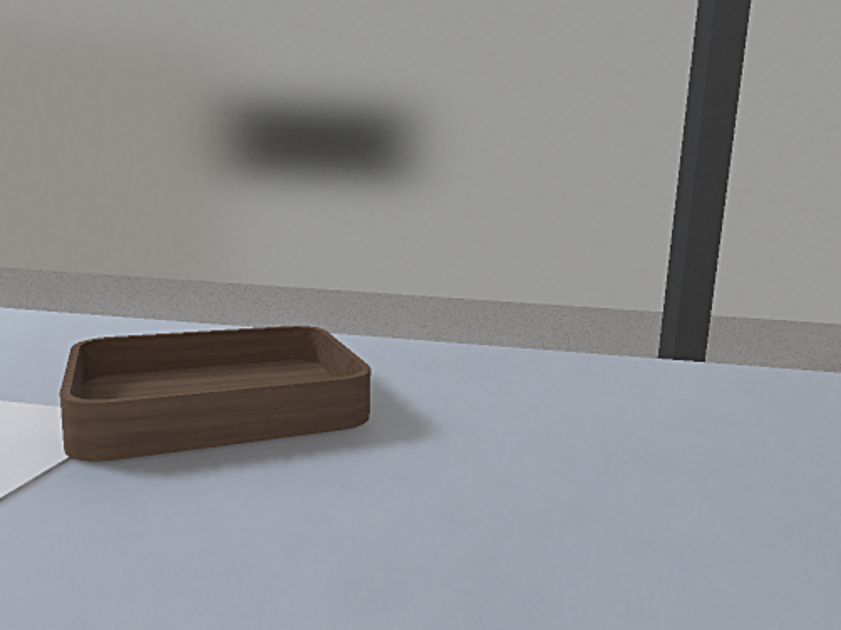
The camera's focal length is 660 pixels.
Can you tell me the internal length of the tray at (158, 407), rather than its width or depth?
11.3 centimetres
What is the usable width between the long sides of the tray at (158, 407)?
9.2 centimetres
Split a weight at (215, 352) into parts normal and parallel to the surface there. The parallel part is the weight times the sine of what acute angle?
90 degrees
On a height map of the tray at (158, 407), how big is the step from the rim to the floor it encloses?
1.9 centimetres
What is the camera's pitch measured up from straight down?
78 degrees
